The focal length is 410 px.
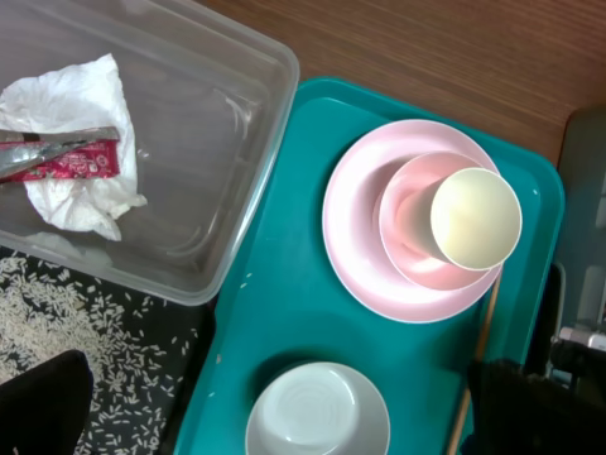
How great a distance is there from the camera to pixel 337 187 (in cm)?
37.2

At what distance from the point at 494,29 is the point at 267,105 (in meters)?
0.255

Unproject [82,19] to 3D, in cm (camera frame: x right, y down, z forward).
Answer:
(-18.8, -17.7, 34.1)

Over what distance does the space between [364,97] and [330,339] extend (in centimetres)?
22.6

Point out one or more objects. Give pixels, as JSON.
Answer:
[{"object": "clear tub", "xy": [225, 139]}]

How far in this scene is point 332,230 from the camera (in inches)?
14.35

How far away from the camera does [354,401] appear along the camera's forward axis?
375mm

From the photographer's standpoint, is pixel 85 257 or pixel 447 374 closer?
pixel 85 257

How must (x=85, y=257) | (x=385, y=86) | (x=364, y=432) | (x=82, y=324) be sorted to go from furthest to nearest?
1. (x=385, y=86)
2. (x=364, y=432)
3. (x=82, y=324)
4. (x=85, y=257)

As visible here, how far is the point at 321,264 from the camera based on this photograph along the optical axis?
38.2 centimetres

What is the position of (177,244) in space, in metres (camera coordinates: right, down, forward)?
(-0.110, 0.015, 0.355)

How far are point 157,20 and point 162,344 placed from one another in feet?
0.870

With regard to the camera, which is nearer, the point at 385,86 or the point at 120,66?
the point at 120,66

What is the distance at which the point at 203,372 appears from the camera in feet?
1.158

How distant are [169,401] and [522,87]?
0.461 m

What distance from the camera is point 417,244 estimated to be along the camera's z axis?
1.080 feet

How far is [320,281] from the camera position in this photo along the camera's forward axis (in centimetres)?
38.1

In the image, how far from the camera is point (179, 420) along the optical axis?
0.344 m
